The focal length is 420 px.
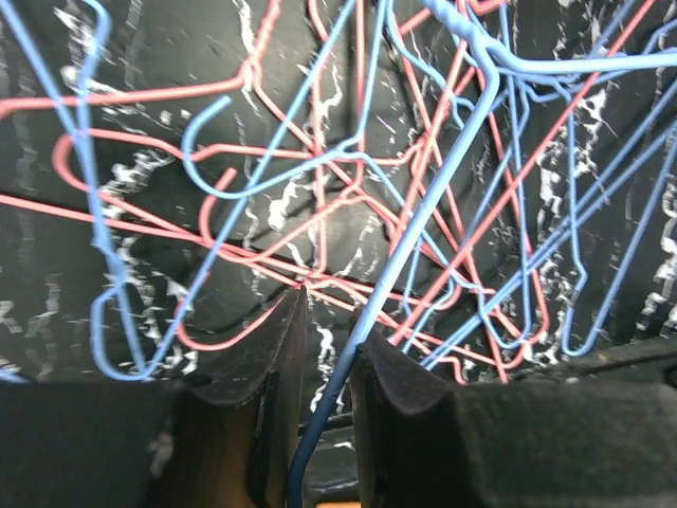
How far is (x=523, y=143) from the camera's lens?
316 millimetres

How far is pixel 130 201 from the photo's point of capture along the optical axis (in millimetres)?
260

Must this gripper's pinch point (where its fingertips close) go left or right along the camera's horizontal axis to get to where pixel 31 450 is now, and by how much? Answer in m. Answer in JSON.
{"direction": "left", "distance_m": 0.020}

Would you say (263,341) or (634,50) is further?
(634,50)

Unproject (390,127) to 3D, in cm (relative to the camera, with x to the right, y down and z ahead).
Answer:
(4.1, -8.9, 28.6)

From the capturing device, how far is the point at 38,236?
9.97 inches

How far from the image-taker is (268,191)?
0.280 metres

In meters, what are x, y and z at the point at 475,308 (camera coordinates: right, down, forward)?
(0.124, 0.044, 0.357)

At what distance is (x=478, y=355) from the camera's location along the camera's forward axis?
374 mm

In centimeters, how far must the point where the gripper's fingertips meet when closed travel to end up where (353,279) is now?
17.1

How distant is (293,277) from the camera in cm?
30.5

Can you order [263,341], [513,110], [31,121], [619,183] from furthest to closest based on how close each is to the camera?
[619,183] > [513,110] > [31,121] > [263,341]

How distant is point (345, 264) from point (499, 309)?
0.152 m

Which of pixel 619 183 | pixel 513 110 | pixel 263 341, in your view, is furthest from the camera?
pixel 619 183

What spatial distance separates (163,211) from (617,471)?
27.4cm

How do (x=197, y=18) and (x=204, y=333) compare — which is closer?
(x=197, y=18)

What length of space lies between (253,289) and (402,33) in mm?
199

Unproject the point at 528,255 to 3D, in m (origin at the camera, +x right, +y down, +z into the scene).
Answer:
(0.167, -0.001, 0.350)

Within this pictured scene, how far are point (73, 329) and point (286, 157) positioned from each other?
18.5cm

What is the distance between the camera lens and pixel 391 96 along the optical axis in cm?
27.9

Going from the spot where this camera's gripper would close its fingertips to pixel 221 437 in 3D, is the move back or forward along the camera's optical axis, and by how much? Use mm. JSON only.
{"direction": "back", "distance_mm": 99}

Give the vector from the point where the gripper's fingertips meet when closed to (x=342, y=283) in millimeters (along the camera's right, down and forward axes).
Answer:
(10, 0, 153)

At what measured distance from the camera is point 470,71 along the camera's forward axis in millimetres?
284

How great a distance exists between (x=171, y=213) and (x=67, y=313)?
0.098 meters

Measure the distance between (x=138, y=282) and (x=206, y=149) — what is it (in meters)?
0.101

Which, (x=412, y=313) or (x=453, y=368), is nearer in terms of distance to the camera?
(x=412, y=313)

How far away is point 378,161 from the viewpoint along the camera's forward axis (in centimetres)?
28.7
